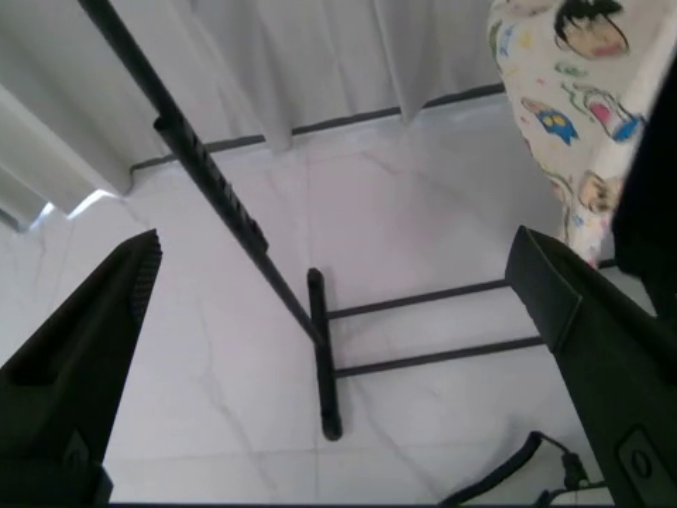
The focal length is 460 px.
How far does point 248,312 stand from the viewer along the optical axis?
1.16 m

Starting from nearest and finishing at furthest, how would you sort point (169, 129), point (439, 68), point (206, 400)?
1. point (169, 129)
2. point (206, 400)
3. point (439, 68)

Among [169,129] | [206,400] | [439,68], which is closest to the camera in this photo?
[169,129]

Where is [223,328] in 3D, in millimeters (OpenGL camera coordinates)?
(-295, -190, -1145)

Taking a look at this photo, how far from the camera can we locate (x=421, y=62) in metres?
1.23

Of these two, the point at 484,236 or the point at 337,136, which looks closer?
the point at 484,236

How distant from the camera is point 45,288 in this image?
1301 millimetres

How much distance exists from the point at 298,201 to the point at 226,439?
0.65m

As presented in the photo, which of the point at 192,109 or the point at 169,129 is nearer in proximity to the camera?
the point at 169,129

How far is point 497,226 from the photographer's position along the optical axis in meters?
1.14

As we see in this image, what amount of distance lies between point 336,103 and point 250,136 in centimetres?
28.3

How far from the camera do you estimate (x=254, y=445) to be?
996mm

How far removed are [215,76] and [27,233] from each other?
2.735 feet

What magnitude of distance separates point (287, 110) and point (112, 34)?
990 millimetres

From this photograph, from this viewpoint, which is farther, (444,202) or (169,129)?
(444,202)

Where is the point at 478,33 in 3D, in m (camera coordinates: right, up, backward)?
(0.355, 0.565, -1.197)

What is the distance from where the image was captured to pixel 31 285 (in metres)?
1.32

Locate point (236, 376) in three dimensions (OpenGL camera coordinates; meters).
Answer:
(-0.248, -0.295, -1.079)

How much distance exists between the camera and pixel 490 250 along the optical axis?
111.7cm

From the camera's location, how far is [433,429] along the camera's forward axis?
949mm

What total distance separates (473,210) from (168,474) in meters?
0.96

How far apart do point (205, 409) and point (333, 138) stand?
0.84m

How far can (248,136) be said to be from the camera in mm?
1405
